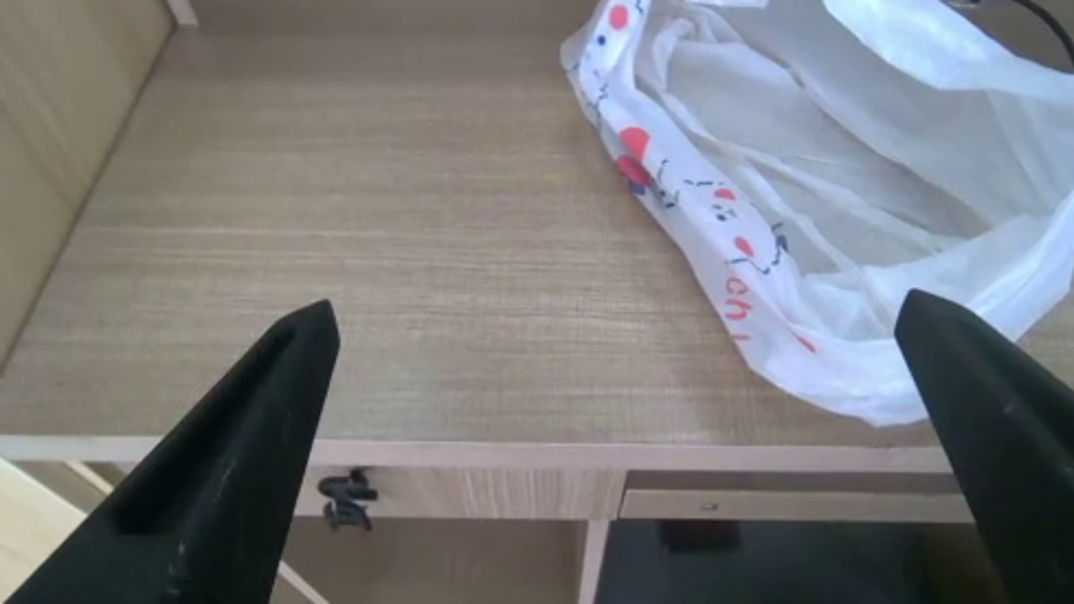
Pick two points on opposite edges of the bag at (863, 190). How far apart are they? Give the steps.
Actual size ≈ 28.6 cm
Edge pixels: (582, 31), (1057, 301)
Apparent size = √((1057 - 582)² + (301 - 31)²) = 546 px
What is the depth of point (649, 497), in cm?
42.8
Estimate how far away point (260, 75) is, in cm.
46.8
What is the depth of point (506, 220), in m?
0.411
